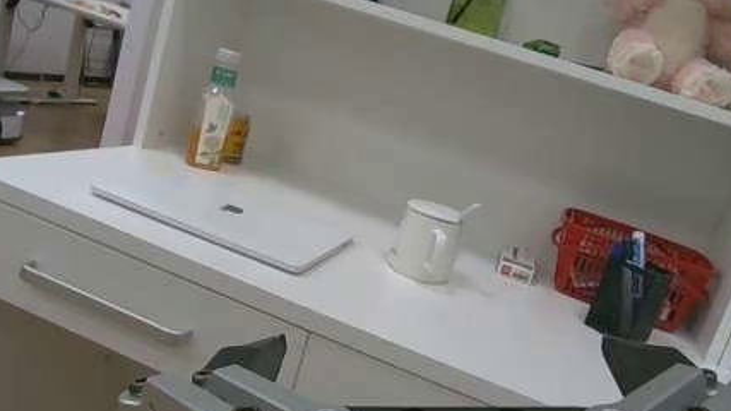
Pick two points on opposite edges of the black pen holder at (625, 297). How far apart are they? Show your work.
True size ≈ 8.7 cm
Endpoints: (599, 288), (660, 311)
Size in pixels = √((660 − 599)² + (311 − 288)²) = 65 px
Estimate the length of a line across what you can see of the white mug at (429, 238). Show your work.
True size ≈ 10.6 cm
Endpoints: (413, 280), (442, 207)
Size in pixels = √((442 − 413)² + (280 − 207)²) = 79 px
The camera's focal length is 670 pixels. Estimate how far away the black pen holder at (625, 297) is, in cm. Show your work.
Depth = focal length × true size ÷ size in pixels = 670 × 8.7 ÷ 65 = 89.7 cm
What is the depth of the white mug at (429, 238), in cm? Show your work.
Depth = focal length × true size ÷ size in pixels = 670 × 10.6 ÷ 79 = 89.9 cm
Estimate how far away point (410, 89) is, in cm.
123.4
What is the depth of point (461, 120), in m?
1.22
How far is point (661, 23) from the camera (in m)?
1.01
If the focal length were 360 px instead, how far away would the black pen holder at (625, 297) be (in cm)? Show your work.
Depth = focal length × true size ÷ size in pixels = 360 × 8.7 ÷ 65 = 48.2 cm
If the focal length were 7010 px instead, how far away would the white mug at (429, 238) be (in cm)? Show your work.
Depth = focal length × true size ÷ size in pixels = 7010 × 10.6 ÷ 79 = 940.6 cm
